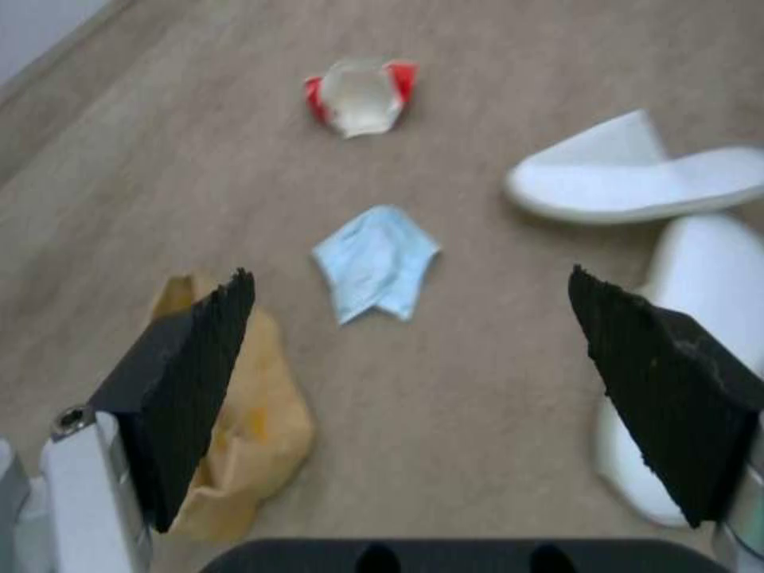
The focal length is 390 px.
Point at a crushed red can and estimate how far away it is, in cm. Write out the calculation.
Location: (359, 98)
Edges: (305, 98), (409, 98)
Apparent size = 409 − 305 = 104 px
True size ≈ 14.2 cm
Depth = focal length × true size ÷ apparent size = 390 × 14.2 ÷ 104 = 53.2 cm
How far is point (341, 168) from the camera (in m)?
0.50
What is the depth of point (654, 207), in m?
0.37
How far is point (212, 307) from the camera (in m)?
0.10
